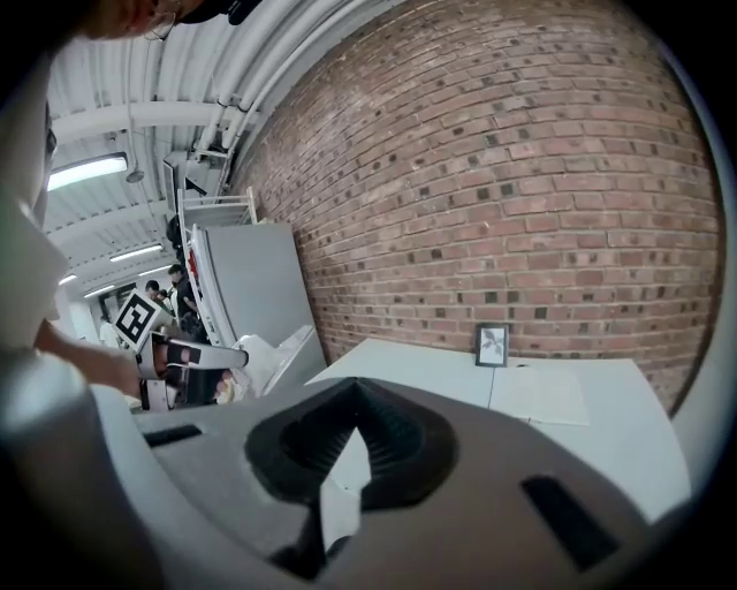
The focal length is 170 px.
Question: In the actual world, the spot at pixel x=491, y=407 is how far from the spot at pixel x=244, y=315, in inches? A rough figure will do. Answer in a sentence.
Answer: The actual distance between the spot at pixel x=491, y=407 and the spot at pixel x=244, y=315 is close to 41 in.

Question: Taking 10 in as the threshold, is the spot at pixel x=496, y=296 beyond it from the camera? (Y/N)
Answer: Y.

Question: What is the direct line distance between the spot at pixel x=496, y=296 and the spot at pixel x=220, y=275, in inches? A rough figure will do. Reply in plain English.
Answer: Straight-line distance, the spot at pixel x=496, y=296 to the spot at pixel x=220, y=275: 46 in.

